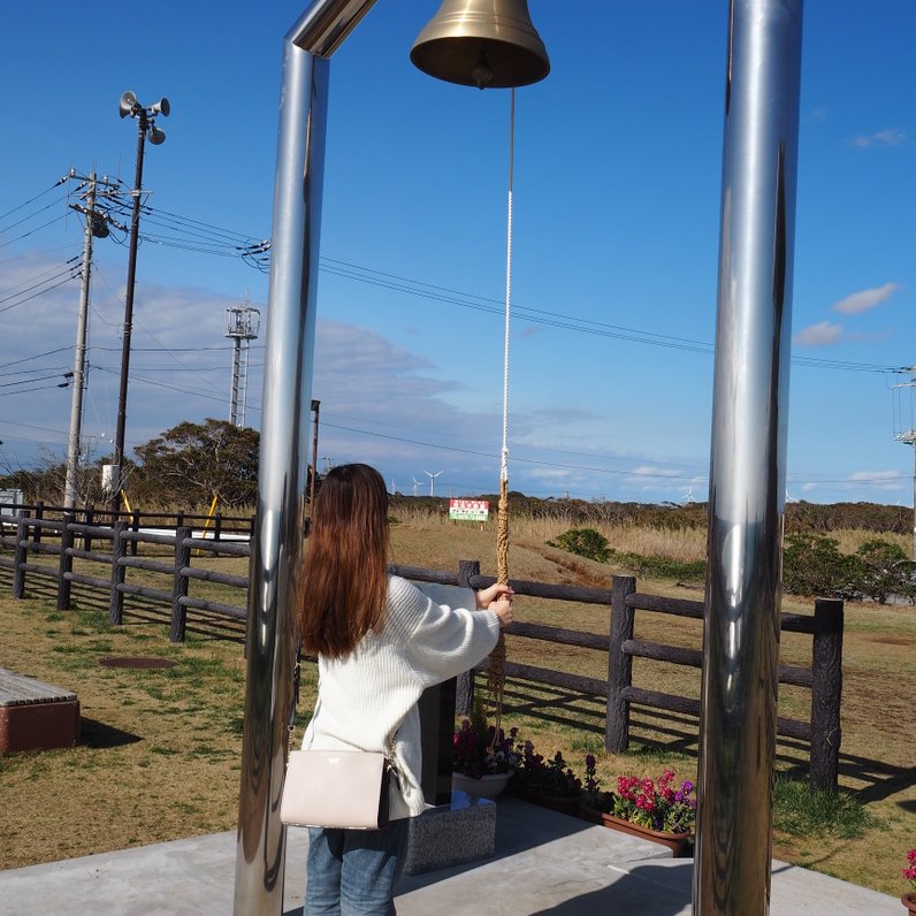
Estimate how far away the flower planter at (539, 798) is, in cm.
518.8
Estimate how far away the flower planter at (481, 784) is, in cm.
506.6
